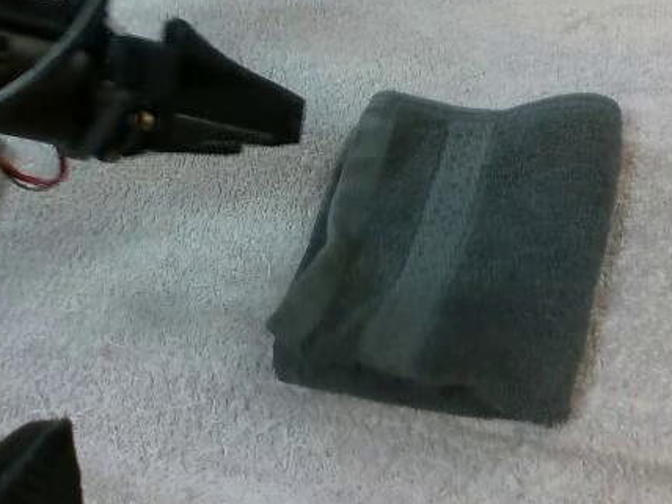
Quick check: how far is point (126,335) from the folded towel at pixel (460,248)?
Options: 0.186 metres | 0.375 metres
Answer: 0.186 metres
Quick check: how far is point (234,363) from point (131,470)?
Options: 0.135 metres | 0.039 metres | 0.250 metres | 0.073 metres
Answer: 0.073 metres
Please verify whether the lens is less than 0.2 metres from the folded towel at pixel (460,248).
Options: No | Yes
Answer: No
Which of these is closer to the viewer: point (234,363) or point (241,85)?
Options: point (234,363) | point (241,85)
Answer: point (241,85)
Could you estimate how far point (148,289) is from the camera?
Options: 0.246 metres | 1.093 metres | 0.117 metres | 0.519 metres
Answer: 0.519 metres
Which one's further back, point (126,335) or point (347,430)?
Options: point (126,335) | point (347,430)
Answer: point (126,335)
